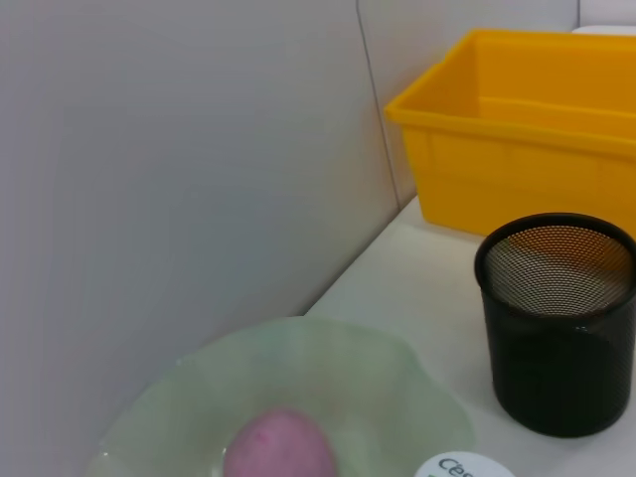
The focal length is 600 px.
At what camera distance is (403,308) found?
46.5cm

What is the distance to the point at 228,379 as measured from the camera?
0.394 metres

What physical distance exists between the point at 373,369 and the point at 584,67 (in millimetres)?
301

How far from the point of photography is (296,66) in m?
0.419

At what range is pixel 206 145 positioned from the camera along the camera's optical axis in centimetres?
37.7

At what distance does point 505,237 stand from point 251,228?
171 mm

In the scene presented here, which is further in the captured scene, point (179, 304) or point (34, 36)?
point (179, 304)

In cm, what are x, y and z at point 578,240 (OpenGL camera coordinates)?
(15.3, 0.0, -35.0)

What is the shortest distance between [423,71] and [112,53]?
0.998 ft

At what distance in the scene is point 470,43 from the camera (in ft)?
1.713

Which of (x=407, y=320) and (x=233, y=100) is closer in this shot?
(x=233, y=100)

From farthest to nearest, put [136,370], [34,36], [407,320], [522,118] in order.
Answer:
1. [522,118]
2. [407,320]
3. [136,370]
4. [34,36]

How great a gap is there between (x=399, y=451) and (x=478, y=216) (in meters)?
0.211

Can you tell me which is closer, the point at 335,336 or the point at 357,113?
the point at 335,336

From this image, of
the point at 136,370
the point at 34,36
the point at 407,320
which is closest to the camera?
the point at 34,36

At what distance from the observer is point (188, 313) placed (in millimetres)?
400

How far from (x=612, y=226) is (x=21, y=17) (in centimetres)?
31.4

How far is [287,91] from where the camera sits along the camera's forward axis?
41.8cm

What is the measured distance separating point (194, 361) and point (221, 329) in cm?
3.8

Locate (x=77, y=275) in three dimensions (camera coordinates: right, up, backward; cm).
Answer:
(-12.8, -1.9, -33.3)

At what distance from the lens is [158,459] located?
1.211 ft

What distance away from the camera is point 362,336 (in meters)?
0.378

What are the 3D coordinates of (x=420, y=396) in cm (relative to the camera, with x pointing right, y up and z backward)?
(6.4, -9.0, -35.4)
